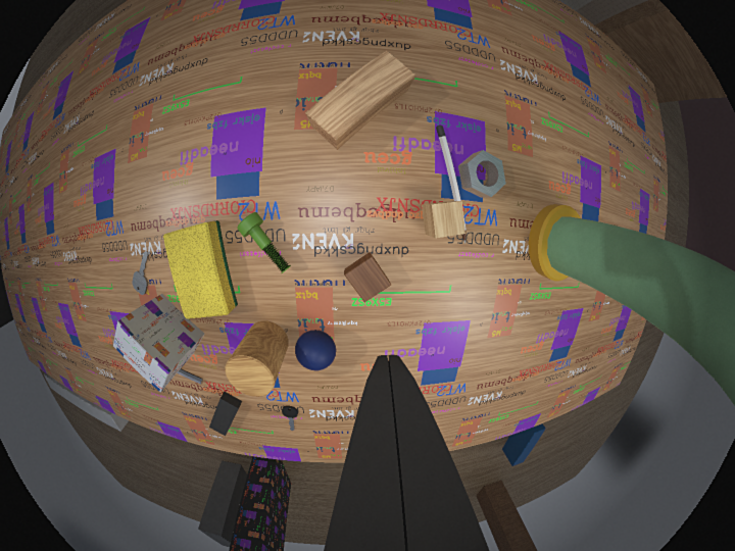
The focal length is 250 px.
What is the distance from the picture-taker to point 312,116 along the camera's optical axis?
0.519ft

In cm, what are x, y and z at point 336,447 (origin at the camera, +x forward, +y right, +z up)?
(30.0, -4.5, -24.8)

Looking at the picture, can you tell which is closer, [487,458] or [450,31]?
[450,31]

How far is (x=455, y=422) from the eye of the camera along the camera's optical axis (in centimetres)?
30.6

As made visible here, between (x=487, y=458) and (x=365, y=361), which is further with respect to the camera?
(x=487, y=458)

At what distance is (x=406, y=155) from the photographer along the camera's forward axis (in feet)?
0.675

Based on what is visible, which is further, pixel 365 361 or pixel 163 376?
pixel 365 361

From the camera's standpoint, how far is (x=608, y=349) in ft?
1.042

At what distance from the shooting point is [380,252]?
0.228m

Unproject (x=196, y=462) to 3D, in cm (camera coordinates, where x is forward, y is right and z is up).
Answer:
(138.6, -150.2, -164.5)

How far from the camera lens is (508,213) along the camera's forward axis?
22.8cm

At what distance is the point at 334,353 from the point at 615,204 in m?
0.446

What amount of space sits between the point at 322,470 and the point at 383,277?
1.918m

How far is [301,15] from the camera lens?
0.151 m

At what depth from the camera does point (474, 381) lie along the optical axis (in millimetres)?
284

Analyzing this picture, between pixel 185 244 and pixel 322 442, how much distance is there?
0.303m

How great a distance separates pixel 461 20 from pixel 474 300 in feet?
1.072
